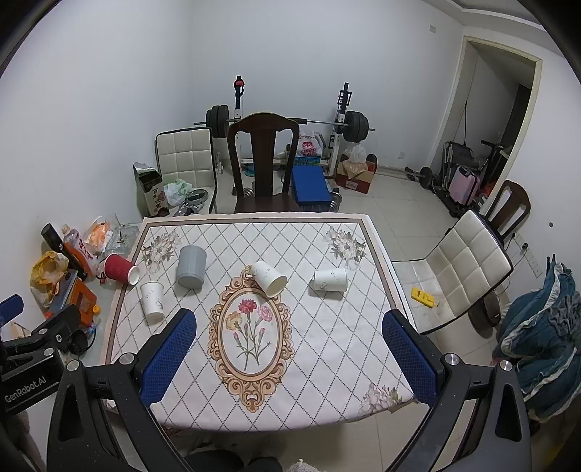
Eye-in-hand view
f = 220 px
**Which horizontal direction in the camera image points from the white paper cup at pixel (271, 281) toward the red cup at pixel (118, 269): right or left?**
Left

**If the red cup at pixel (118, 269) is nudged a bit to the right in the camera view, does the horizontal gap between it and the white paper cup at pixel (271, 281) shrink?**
Yes

